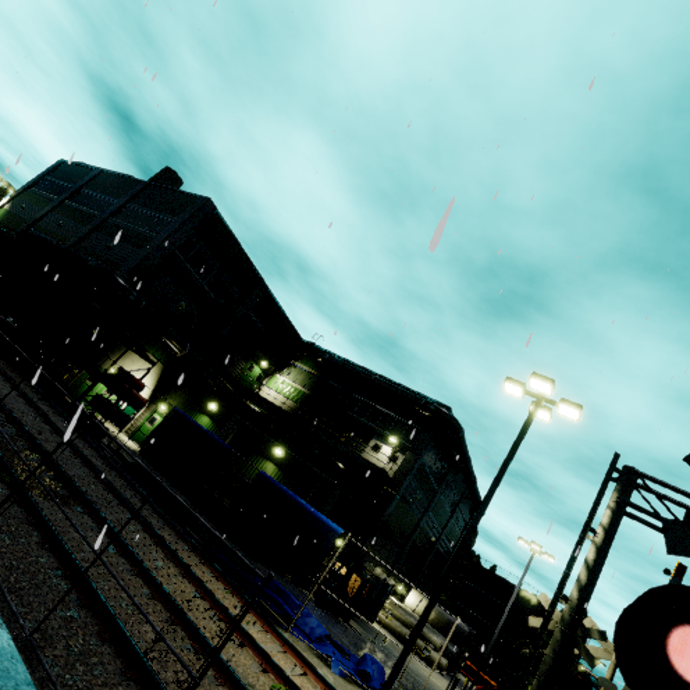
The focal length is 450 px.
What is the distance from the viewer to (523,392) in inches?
563

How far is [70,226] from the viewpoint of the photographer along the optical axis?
35211 millimetres

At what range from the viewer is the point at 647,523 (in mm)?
11662

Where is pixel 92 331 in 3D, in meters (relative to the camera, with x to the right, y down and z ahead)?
(-15.33, -0.83, 27.98)

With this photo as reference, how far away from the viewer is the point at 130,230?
31.7 m

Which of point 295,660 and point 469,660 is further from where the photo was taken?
point 469,660

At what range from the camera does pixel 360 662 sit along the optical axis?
48.2ft

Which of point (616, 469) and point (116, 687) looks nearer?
point (116, 687)

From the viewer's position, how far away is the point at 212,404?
30191mm

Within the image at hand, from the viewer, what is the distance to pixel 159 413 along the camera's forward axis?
3154 centimetres

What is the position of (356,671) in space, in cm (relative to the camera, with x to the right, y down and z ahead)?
(41, 1040, 1434)

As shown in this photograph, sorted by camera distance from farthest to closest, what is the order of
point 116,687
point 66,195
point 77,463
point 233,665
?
point 66,195, point 77,463, point 233,665, point 116,687

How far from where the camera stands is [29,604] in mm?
5882

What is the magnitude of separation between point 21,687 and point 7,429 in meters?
9.24

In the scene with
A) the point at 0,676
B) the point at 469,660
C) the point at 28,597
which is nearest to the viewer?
the point at 0,676

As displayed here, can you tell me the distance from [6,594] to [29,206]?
44.3 metres

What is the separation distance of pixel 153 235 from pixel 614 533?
29880 mm

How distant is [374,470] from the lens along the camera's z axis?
28.9 meters

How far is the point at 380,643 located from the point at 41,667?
79.4 ft

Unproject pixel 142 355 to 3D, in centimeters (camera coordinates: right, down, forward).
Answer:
(-1120, 56, 2541)

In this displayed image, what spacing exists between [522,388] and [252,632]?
10131 millimetres

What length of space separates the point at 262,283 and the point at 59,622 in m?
31.9

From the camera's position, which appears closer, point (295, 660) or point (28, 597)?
point (28, 597)
